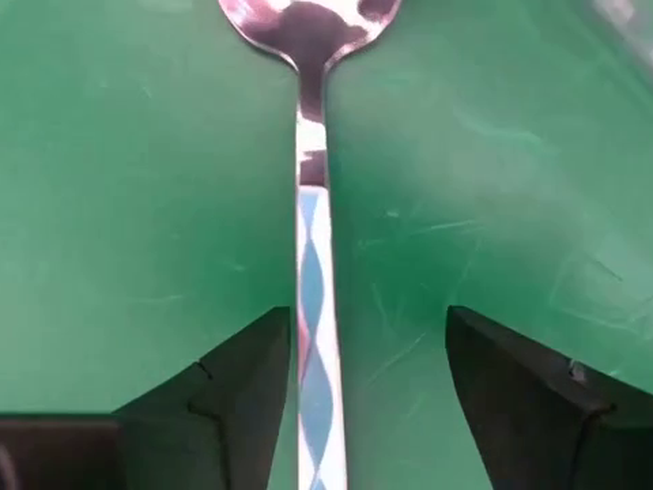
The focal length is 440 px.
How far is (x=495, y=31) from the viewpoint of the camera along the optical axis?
0.098 metres

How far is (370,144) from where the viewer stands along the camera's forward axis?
0.342 ft

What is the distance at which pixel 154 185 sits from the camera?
4.27 inches

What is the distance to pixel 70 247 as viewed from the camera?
11.3 centimetres

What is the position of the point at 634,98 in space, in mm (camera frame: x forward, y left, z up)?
(99, -69, 33)

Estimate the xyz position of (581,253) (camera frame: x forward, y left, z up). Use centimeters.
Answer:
(10.7, -6.2, -0.2)

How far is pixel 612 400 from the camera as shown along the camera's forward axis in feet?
0.200

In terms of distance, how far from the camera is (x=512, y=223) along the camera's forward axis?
10.6cm

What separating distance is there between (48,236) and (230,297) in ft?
0.163

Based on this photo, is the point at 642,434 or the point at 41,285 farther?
the point at 41,285

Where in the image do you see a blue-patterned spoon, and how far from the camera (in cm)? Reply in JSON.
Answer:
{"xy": [312, 272], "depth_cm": 10.4}

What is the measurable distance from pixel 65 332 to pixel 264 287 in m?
0.056

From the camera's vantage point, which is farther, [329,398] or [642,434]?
[329,398]

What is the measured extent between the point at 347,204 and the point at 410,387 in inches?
2.00

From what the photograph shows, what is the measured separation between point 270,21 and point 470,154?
5.4 cm

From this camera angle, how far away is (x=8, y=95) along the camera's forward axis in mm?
106

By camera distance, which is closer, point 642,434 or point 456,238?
point 642,434

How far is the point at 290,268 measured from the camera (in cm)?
11.1
